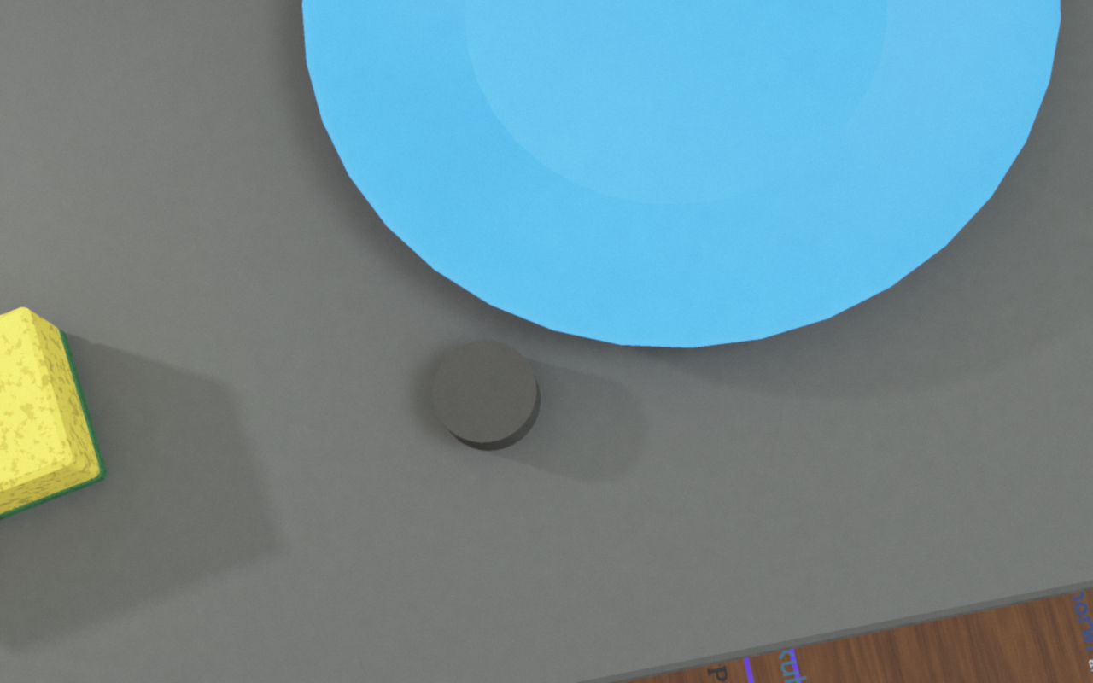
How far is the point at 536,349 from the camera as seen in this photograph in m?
0.52

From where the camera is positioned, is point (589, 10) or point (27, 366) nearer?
point (27, 366)

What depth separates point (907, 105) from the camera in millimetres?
516

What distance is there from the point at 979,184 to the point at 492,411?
17.6 centimetres

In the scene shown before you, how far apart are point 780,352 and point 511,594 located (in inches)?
4.76

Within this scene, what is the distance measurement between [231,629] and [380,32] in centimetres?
21.2

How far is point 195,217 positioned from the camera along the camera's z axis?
1.763 feet

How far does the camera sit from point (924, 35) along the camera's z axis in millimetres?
522

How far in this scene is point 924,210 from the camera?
497 mm

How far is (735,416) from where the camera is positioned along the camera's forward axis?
503 millimetres

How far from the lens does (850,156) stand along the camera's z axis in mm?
515

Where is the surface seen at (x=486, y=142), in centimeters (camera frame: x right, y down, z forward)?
(-2.1, -7.0, 52.8)

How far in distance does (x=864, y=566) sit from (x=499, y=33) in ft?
0.74

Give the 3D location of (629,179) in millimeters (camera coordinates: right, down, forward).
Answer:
(29, -56, 523)

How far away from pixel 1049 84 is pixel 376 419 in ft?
0.85

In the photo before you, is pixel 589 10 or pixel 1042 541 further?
pixel 589 10

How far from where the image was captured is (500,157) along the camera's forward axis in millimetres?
526

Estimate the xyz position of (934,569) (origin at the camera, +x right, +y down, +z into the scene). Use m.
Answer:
(0.125, 0.073, 0.486)

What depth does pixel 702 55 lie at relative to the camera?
1.745 feet

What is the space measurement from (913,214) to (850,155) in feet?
0.11

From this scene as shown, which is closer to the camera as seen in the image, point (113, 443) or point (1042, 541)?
point (1042, 541)
